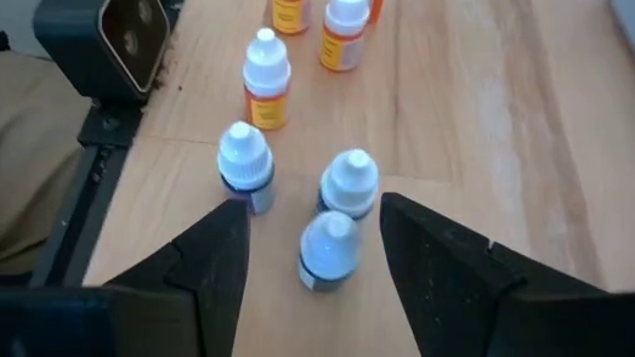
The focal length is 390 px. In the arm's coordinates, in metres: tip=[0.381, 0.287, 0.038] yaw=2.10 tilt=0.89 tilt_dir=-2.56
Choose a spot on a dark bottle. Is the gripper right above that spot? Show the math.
Dark bottle: pixel (329, 248)
Spot straight below the gripper: (316, 208)
Error right in the picture ≈ 0.003 m
Error up in the picture ≈ -0.011 m
Picture right, in the arm's axes = (cos(yaw), sin(yaw)) = (cos(2.10), sin(2.10)) = (-0.505, 0.863)
Picture up, in the arm's axes = (-sin(yaw), cos(yaw)) = (-0.863, -0.505)
Move = error right × picture right + error up × picture up = 0.003 × (-0.505, 0.863) + (-0.011) × (-0.863, -0.505) = (0.008, 0.008) m
New position = tip + move = (0.381, 0.287) + (0.008, 0.008) = (0.389, 0.295) m
Distance to move = √(0.008² + 0.008²) = 0.011 m
Lined up (within 0.02 m)? 0.011 < 0.02, so yes
